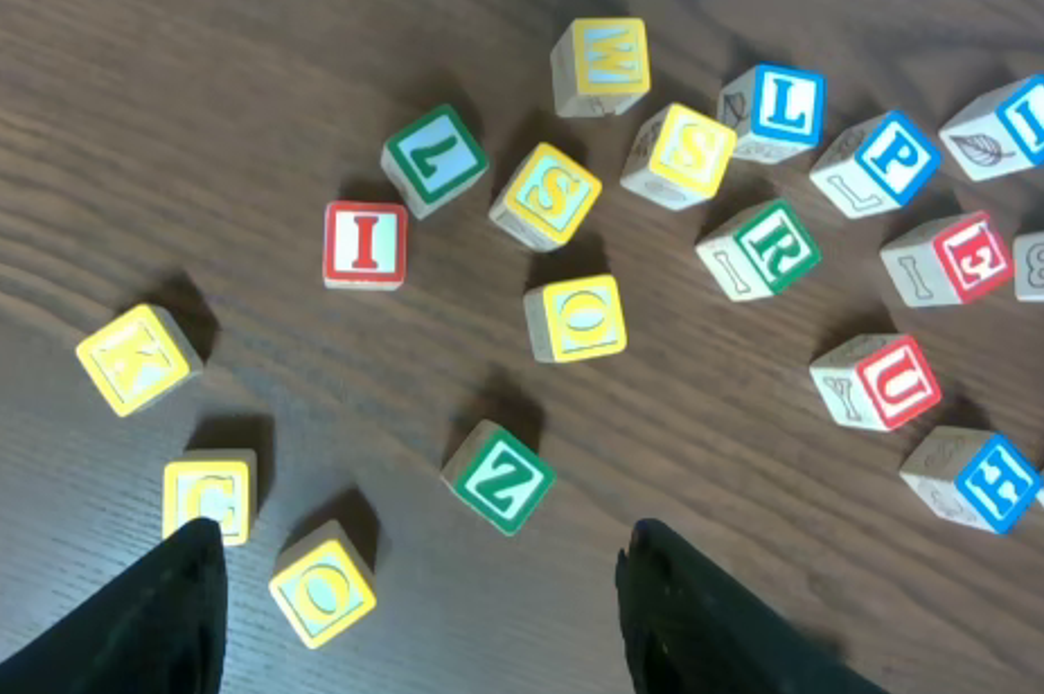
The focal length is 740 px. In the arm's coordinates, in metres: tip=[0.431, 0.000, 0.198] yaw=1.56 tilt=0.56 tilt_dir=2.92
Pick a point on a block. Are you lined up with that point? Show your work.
Block: at (551, 192)
Going straight down, the gripper lands at: (346, 432)
Offset right in the picture ≈ 0.074 m
Offset up in the picture ≈ 0.095 m
Picture right, in the arm's axes = (cos(yaw), sin(yaw)) = (cos(1.56), sin(1.56)) = (0.011, 1.000)
Picture up, in the arm's axes = (-sin(yaw), cos(yaw)) = (-1.000, 0.011)
Move = offset right · picture right + offset up · picture up = 0.074 · (0.011, 1.000) + 0.095 · (-1.000, 0.011) = (-0.094, 0.075) m
New position = tip + move = (0.431, 0.000) + (-0.094, 0.075) = (0.337, 0.075) m
Length of the move = √((-0.094)² + 0.075²) = 0.120 m
Lined up (within 0.02 m)? 0.120 ≥ 0.02, so no
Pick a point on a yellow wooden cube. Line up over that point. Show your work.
Yellow wooden cube: at (319, 584)
Going straight down, the gripper lands at: (346, 432)
Offset right in the picture ≈ -0.010 m
Offset up in the picture ≈ -0.052 m
Picture right, in the arm's axes = (cos(yaw), sin(yaw)) = (cos(1.56), sin(1.56)) = (0.011, 1.000)
Picture up, in the arm's axes = (-sin(yaw), cos(yaw)) = (-1.000, 0.011)
Move = offset right · picture right + offset up · picture up = -0.010 · (0.011, 1.000) + (-0.052) · (-1.000, 0.011) = (0.052, -0.011) m
New position = tip + move = (0.431, 0.000) + (0.052, -0.011) = (0.483, -0.011) m
Length of the move = √(0.052² + (-0.011)²) = 0.053 m
Lined up before the move (within 0.02 m)? 0.053 ≥ 0.02, so no
